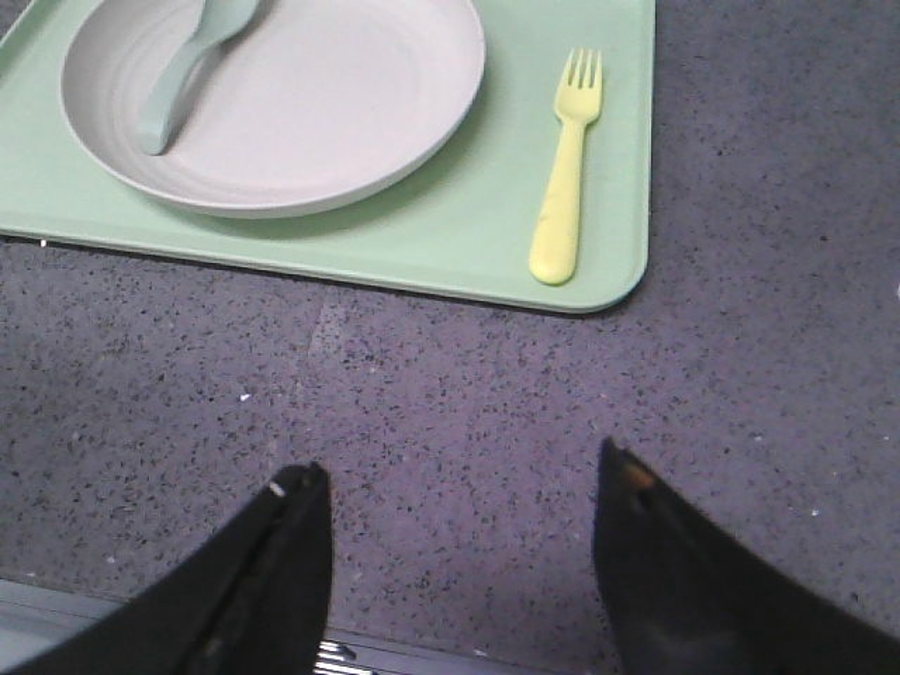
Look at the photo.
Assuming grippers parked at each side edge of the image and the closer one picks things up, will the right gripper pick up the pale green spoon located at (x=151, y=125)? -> no
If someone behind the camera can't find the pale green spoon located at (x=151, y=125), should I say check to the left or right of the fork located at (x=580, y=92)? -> left
